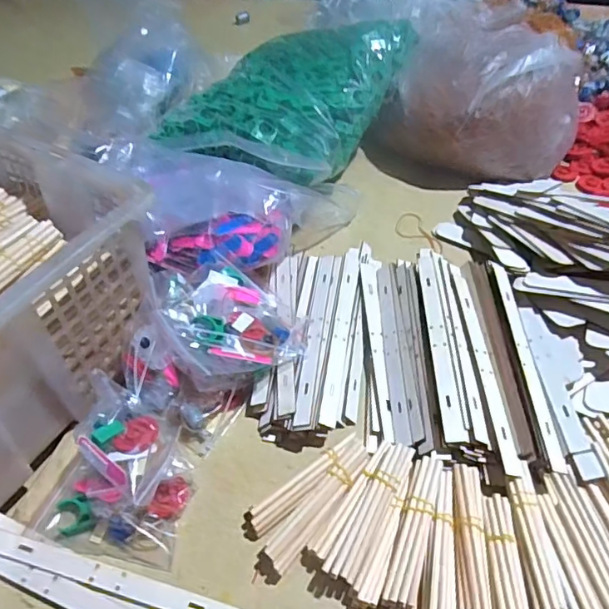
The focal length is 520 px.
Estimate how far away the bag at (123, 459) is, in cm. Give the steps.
Edge pixels: (138, 397), (75, 550)
Real size ≈ 12.5 cm
Apparent size = √((138 − 75)² + (550 − 397)²) = 165 px
Distance = focal length × real size ÷ apparent size = 520 × 12.5 ÷ 165 = 39.4 cm
